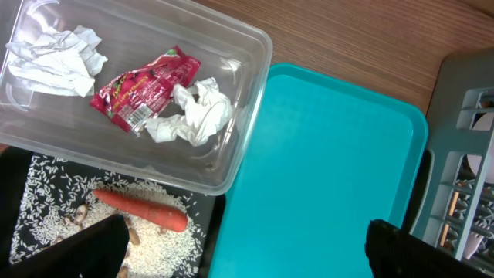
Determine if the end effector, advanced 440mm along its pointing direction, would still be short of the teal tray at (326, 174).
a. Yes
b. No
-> b
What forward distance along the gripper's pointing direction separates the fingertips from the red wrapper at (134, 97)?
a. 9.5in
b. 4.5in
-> a
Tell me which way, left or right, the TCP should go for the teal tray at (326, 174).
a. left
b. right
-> b
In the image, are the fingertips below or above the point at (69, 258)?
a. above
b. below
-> a
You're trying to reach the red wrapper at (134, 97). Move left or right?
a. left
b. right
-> a
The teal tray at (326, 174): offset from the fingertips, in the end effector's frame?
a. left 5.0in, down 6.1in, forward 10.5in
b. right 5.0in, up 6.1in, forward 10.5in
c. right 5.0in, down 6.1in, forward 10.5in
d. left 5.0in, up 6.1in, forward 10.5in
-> c
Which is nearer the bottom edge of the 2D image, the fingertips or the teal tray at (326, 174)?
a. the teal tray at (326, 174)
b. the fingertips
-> b
